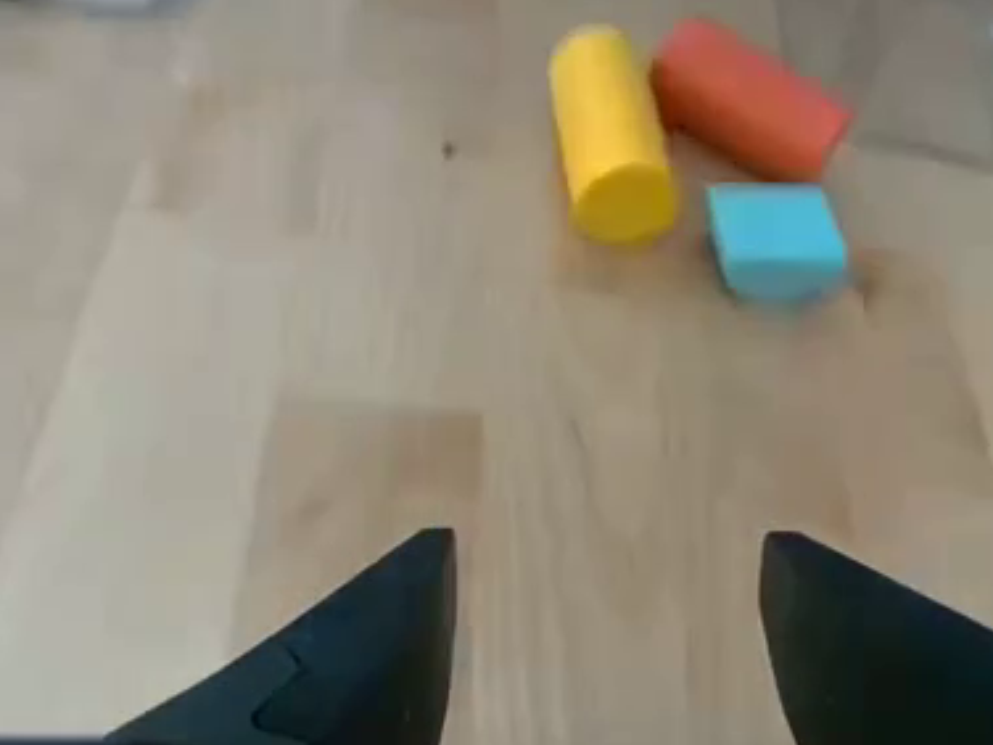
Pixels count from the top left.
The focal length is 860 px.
Question: Should the gripper head left in the camera's view if it wants to get sideways closer to the orange block located at column 732, row 96?
Answer: no

Question: If a person described the yellow cylinder located at column 621, row 191 as being to the left of the light-blue block located at column 780, row 244 here, did they make an error?
Answer: no

Question: If a sideways scanning beam hits the yellow cylinder located at column 621, row 191 after the light-blue block located at column 780, row 244, is it travelling toward the right or left?
Answer: left

Question: If the image were flipped top to bottom before planning, on which side, right or left, would the orange block located at column 732, row 96 appear?
Answer: right

